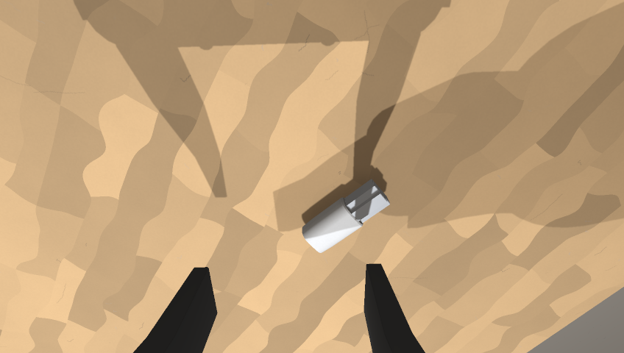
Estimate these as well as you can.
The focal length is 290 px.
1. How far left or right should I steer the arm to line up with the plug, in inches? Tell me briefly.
About 0.9in right.
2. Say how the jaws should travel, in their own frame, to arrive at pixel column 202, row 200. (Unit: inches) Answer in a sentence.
Move the gripper 1.6in left, 0.6in up and 1.6in forward.
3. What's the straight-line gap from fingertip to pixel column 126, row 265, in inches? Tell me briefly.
3.9in, roughly.
